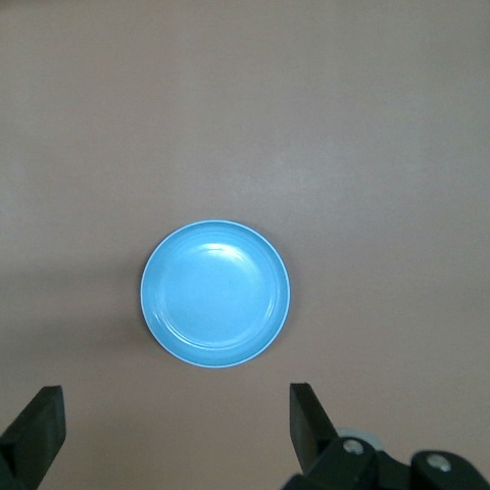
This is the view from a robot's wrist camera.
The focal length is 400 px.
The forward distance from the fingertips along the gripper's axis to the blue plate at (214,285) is 372 mm.
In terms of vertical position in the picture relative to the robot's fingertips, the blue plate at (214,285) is further up.
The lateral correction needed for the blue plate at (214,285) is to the right.
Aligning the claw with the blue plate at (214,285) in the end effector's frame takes 29 mm to the right and 36 mm down.
